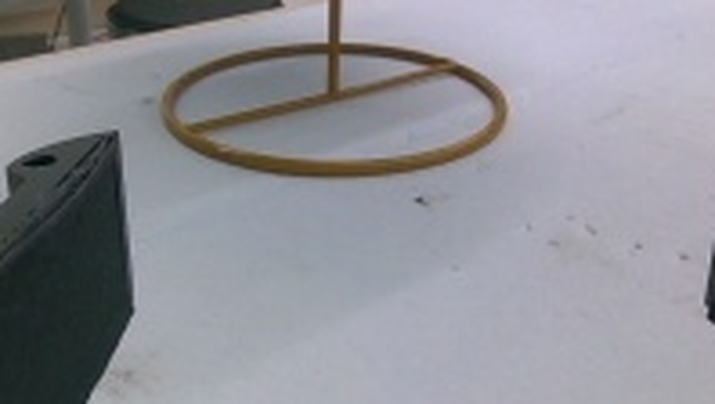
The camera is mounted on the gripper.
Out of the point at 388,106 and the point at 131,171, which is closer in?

point at 131,171

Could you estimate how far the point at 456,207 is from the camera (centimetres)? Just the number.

28.3

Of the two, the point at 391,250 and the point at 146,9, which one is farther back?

point at 146,9

